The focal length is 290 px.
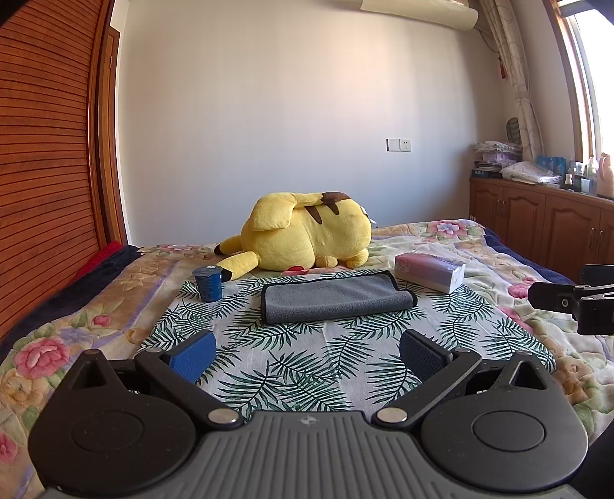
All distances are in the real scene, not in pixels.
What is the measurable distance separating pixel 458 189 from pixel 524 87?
3.024ft

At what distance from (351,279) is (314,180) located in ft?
4.028

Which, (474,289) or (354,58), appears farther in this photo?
(354,58)

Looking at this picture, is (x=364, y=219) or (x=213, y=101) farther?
(x=213, y=101)

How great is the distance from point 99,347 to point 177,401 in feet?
1.626

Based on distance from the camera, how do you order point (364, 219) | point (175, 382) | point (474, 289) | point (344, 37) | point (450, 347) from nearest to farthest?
1. point (175, 382)
2. point (450, 347)
3. point (474, 289)
4. point (364, 219)
5. point (344, 37)

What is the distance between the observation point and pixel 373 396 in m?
0.306

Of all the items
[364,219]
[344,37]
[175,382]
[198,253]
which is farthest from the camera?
[344,37]

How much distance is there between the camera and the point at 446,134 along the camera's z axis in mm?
1658

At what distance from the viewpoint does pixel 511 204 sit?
4.470ft

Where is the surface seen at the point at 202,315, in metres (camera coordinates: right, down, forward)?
(-0.210, 0.097, 0.526)

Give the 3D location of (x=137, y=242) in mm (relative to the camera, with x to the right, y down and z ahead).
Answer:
(-1224, -164, 1759)

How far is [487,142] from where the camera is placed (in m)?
1.511

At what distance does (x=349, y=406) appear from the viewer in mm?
296

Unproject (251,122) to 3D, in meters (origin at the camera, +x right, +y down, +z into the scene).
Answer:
(-0.357, -0.881, 1.572)

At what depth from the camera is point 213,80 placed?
1.449 metres

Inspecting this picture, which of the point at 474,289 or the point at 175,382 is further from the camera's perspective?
the point at 474,289

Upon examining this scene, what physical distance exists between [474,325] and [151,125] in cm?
198.9

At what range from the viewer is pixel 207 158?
1619mm

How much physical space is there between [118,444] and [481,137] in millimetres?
2290

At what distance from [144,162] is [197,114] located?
481 mm

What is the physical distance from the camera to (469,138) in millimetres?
1666

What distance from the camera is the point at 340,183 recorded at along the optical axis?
174.4 centimetres
